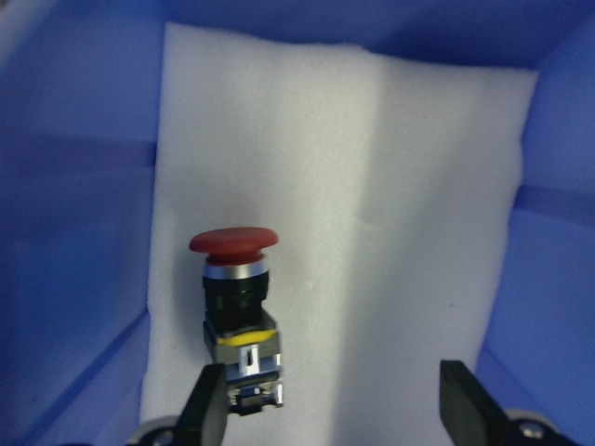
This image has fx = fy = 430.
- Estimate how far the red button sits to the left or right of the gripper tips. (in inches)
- left 1.6 inches
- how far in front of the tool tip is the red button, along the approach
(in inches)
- 1.1 inches
